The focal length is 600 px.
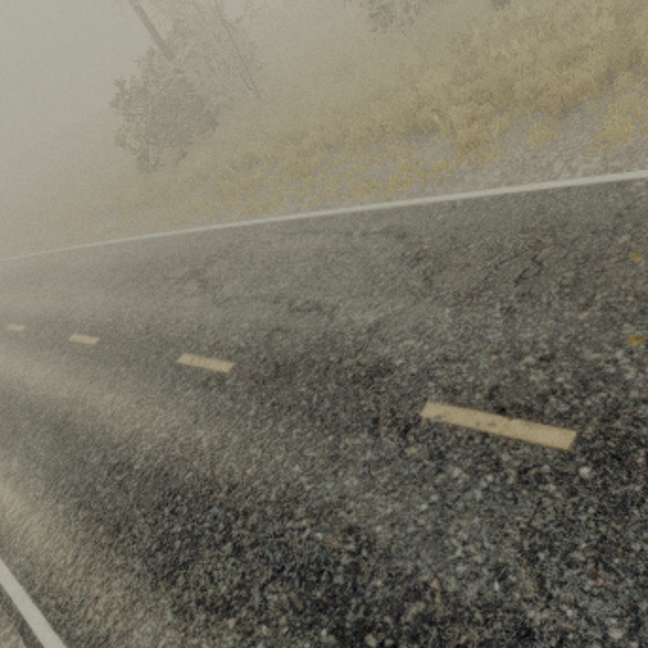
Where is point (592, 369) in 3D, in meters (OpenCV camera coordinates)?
(2.22, 0.38, 4.83)

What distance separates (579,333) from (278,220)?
25.1ft

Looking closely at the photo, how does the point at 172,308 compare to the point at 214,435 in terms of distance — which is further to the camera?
the point at 172,308

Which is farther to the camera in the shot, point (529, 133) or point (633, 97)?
point (529, 133)

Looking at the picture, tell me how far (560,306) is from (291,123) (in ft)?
38.8

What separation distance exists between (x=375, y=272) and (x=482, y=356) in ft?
8.93

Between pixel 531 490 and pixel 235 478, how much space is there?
10.9 ft

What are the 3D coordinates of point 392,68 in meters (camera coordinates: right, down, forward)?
(1.74, -6.29, 15.13)

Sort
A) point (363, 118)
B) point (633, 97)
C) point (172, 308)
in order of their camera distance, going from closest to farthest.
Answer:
point (633, 97) < point (172, 308) < point (363, 118)

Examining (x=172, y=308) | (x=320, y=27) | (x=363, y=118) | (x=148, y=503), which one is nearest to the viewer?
(x=148, y=503)

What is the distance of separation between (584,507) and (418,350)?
2.62 metres

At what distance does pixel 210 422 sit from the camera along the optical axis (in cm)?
760

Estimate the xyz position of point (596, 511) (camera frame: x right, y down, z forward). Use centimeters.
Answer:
(185, 127, 394)

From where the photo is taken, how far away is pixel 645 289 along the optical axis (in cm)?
516

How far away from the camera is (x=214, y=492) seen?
6.53 metres

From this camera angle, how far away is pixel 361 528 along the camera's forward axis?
5.01 meters

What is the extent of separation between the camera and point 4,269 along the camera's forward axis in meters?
24.8

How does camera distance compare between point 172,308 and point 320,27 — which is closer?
point 172,308

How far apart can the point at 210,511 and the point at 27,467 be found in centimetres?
492

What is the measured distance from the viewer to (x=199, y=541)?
20.1 feet

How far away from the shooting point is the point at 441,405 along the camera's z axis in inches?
217

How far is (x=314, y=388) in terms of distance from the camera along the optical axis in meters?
6.85

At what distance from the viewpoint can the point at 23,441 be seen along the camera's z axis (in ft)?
35.0
